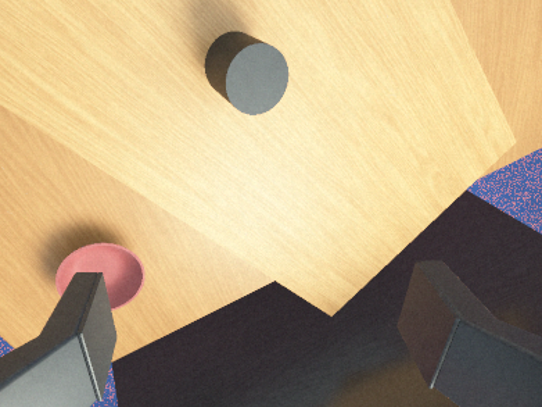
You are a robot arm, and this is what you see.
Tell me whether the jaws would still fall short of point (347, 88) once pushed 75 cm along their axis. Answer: Nope.
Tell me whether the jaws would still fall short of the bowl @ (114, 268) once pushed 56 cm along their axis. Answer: Nope.
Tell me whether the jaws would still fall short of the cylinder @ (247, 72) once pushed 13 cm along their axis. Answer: Yep.
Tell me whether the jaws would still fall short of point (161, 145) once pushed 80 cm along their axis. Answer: Nope.
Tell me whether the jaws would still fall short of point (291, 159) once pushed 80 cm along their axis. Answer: Nope.
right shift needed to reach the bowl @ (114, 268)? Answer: Nope.
